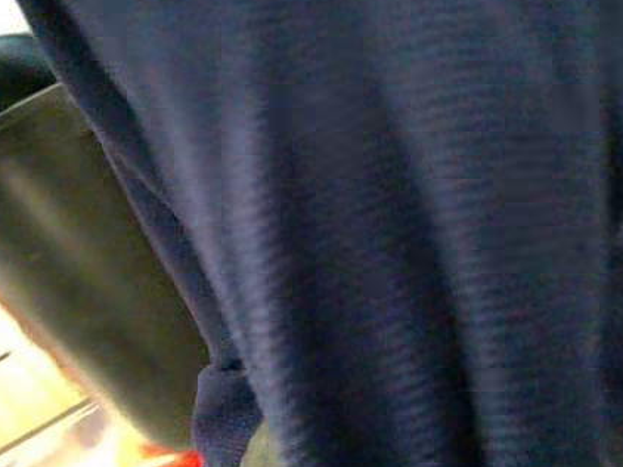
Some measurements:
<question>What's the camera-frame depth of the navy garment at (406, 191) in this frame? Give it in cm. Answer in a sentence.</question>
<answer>The navy garment at (406, 191) has a depth from the camera of 5.5 centimeters.</answer>
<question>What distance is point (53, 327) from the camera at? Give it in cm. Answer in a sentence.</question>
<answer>Relative to the camera, point (53, 327) sits at a depth of 43.6 centimeters.</answer>
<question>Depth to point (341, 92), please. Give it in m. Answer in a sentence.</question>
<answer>The estimated depth of point (341, 92) from the camera is 0.055 meters.</answer>
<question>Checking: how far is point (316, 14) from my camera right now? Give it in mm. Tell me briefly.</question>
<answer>The distance between the lens and point (316, 14) is 54 millimeters.</answer>
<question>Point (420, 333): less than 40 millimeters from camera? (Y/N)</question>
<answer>N</answer>
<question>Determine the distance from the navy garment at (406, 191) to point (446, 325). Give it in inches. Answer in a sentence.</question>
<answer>The estimated distance from point (446, 325) to the navy garment at (406, 191) is 0.5 inches.</answer>
